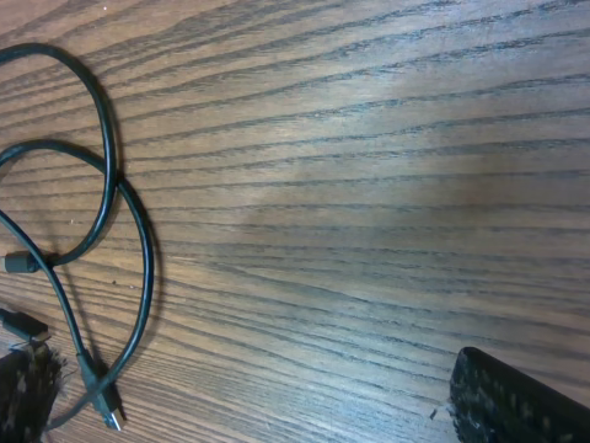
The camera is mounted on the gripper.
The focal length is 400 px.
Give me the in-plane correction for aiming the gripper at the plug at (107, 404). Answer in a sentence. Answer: Jog 0.085 m left and 0.112 m down.
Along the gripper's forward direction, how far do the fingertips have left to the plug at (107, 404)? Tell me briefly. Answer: Around 0.084 m to go.
